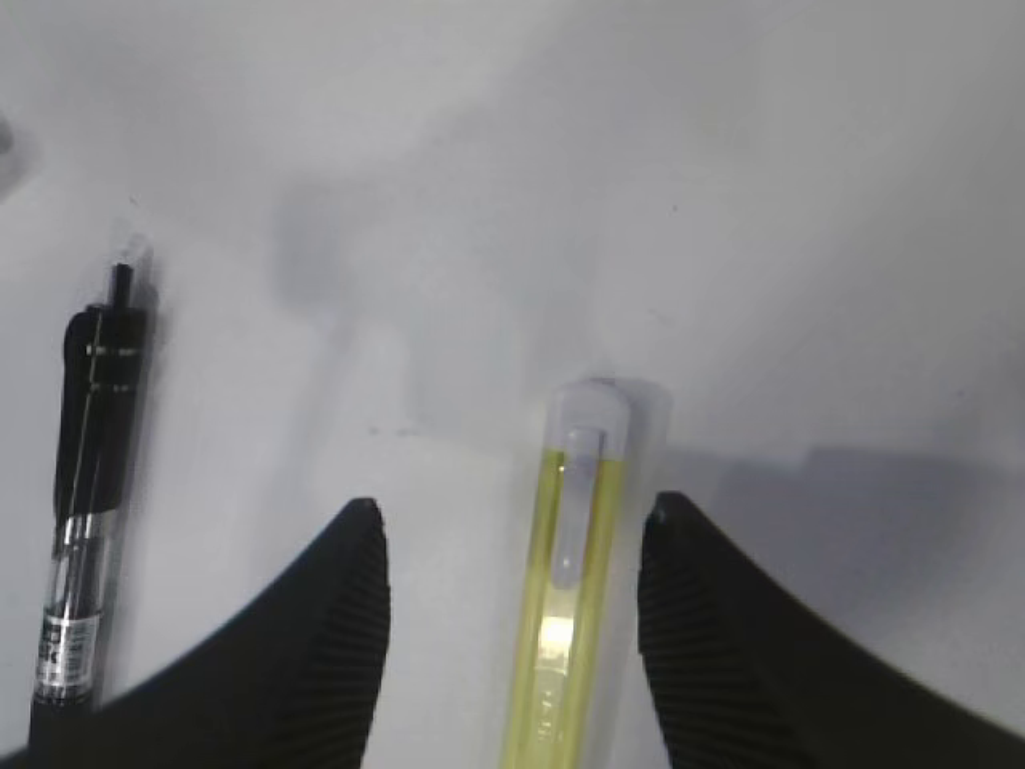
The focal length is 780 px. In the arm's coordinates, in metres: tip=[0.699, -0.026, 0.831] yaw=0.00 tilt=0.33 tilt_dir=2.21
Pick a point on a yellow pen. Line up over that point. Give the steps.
Yellow pen: at (588, 412)
Where the gripper would land: (535, 462)
Offset right in the picture ≈ 0.010 m
Offset up in the picture ≈ 0.010 m
Picture right, in the arm's axes = (cos(yaw), sin(yaw)) = (cos(0.00), sin(0.00)) = (1.000, 0.000)
Picture up, in the arm's axes = (-sin(yaw), cos(yaw)) = (0.000, 1.000)
Move = offset right × picture right + offset up × picture up = 0.010 × (1.000, 0.000) + 0.010 × (0.000, 1.000) = (0.010, 0.010) m
Target = tip + move = (0.699, -0.026) + (0.010, 0.010) = (0.709, -0.016) m
Distance to move = √(0.010² + 0.010²) = 0.014 m
Lined up to begin with (within 0.02 m)? 0.014 < 0.02, so yes
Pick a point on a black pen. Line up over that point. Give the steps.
Black pen: at (104, 340)
Where the gripper would land: (535, 462)
Offset right in the picture ≈ -0.088 m
Offset up in the picture ≈ 0.021 m
Picture right, in the arm's axes = (cos(yaw), sin(yaw)) = (cos(0.00), sin(0.00)) = (1.000, 0.000)
Picture up, in the arm's axes = (-sin(yaw), cos(yaw)) = (0.000, 1.000)
Move = offset right × picture right + offset up × picture up = -0.088 × (1.000, 0.000) + 0.021 × (0.000, 1.000) = (-0.088, 0.021) m
Target = tip + move = (0.699, -0.026) + (-0.088, 0.021) = (0.611, -0.005) m
Distance to move = √((-0.088)² + 0.021²) = 0.090 m
Lined up to begin with (within 0.02 m)? 0.090 ≥ 0.02, so no
